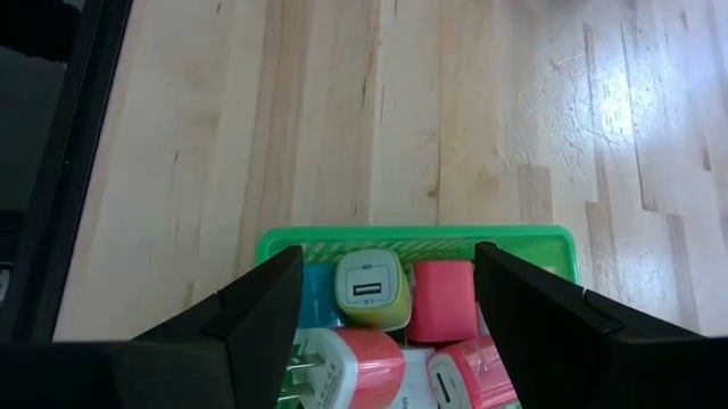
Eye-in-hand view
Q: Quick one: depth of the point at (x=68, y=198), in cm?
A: 17.5
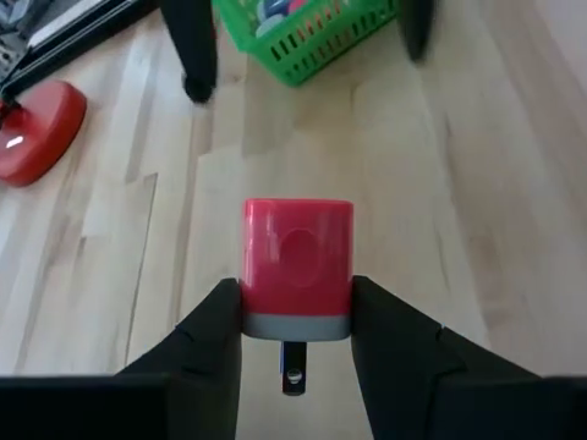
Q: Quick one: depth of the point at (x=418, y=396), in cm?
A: 6.9
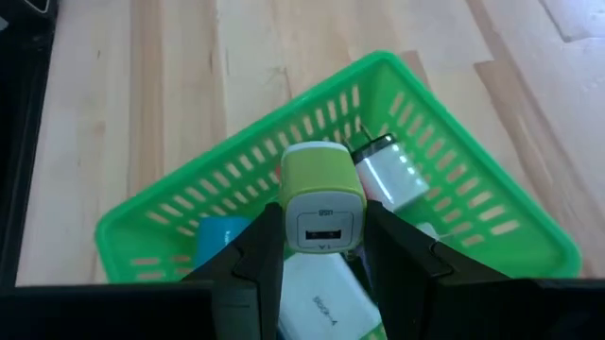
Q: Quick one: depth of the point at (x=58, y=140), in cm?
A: 21.8
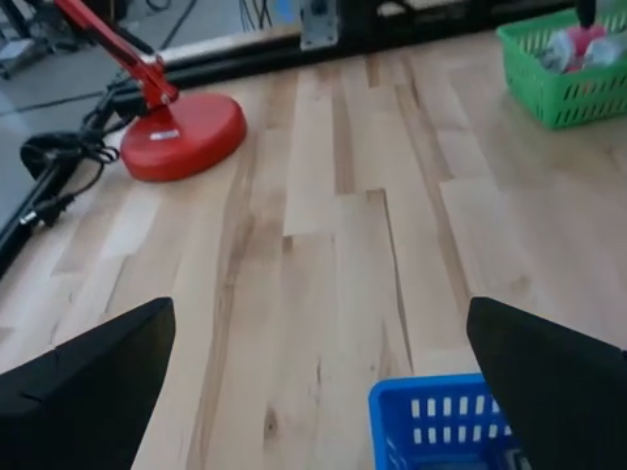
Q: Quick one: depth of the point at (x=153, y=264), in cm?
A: 35.7
